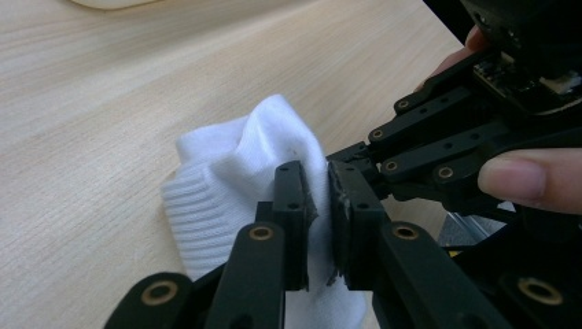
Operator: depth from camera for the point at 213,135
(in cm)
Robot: 10.3
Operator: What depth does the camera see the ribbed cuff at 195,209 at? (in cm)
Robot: 9.1
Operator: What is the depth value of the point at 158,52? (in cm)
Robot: 16.3
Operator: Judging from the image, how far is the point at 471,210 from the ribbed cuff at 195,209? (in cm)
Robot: 10.2
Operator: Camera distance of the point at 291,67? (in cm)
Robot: 20.8
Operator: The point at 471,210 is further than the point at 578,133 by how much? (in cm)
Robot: 2.0
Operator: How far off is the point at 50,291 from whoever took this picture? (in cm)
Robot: 10.5
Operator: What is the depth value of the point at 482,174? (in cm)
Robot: 10.2
